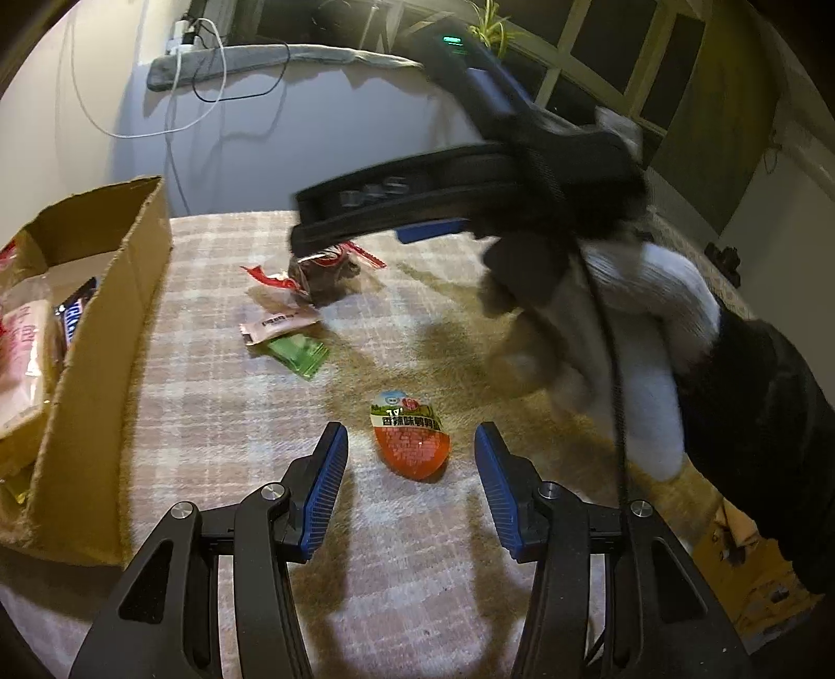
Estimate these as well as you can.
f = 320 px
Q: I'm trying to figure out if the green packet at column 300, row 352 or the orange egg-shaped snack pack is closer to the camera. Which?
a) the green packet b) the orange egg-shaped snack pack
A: b
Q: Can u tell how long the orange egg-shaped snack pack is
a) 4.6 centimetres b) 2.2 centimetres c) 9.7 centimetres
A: a
